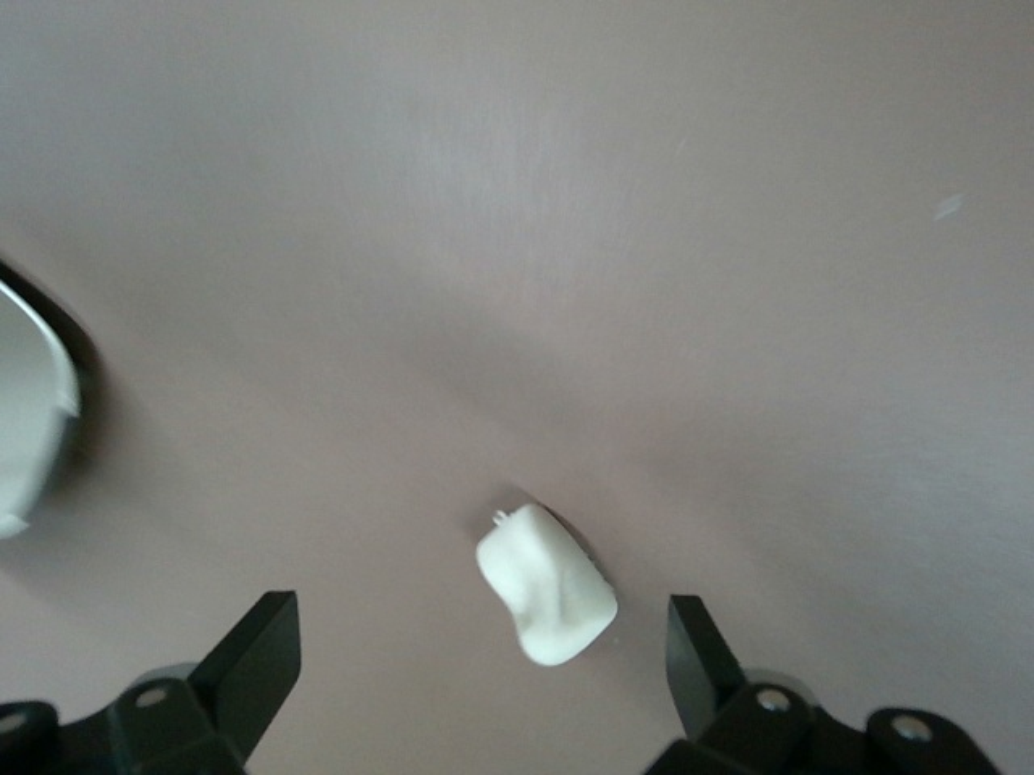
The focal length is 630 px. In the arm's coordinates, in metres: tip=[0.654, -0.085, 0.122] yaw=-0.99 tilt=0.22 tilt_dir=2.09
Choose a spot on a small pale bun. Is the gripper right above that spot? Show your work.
Small pale bun: at (546, 591)
Where the gripper would land: (556, 513)
Error right in the picture ≈ -0.001 m
Error up in the picture ≈ -0.027 m
Picture right, in the arm's axes = (cos(yaw), sin(yaw)) = (cos(-0.99), sin(-0.99)) = (0.549, -0.836)
Picture up, in the arm's axes = (-sin(yaw), cos(yaw)) = (0.836, 0.549)
Move = error right · picture right + error up · picture up = -0.001 · (0.549, -0.836) + (-0.027) · (0.836, 0.549) = (-0.023, -0.014) m
Target = tip + move = (0.654, -0.085) + (-0.023, -0.014) = (0.631, -0.099) m
Length of the move = √((-0.023)² + (-0.014)²) = 0.027 m
Lined up (within 0.02 m)? 0.027 ≥ 0.02, so no
